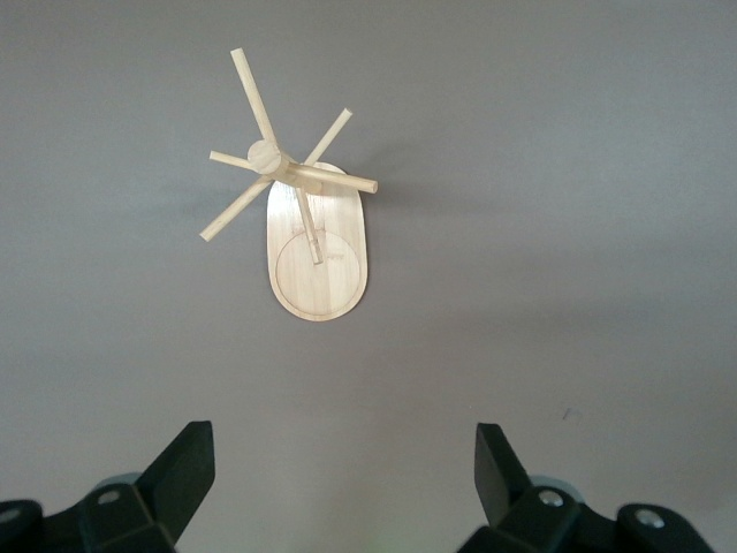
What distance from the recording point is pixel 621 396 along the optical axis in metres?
0.660

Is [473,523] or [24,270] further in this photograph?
[473,523]

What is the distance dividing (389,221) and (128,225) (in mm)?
367

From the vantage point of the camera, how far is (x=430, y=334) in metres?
0.645

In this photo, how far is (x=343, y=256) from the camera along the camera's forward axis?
2.035 ft

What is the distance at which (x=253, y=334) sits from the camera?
0.645m

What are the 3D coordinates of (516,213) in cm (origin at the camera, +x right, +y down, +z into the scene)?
(20.2, -9.5, 62.3)

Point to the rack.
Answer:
(302,213)

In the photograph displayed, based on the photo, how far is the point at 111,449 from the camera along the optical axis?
0.669 m

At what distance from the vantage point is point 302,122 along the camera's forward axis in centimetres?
60.5

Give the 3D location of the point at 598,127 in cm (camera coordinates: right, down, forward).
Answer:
(31.0, -21.1, 60.7)

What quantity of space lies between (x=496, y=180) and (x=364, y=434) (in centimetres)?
41.6

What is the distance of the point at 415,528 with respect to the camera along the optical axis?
0.690 m

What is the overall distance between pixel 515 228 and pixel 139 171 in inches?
20.76

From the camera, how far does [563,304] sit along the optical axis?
64.0 centimetres

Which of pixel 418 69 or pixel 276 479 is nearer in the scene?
pixel 418 69

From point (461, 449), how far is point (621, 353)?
27.6cm

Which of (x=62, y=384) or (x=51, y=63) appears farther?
(x=62, y=384)
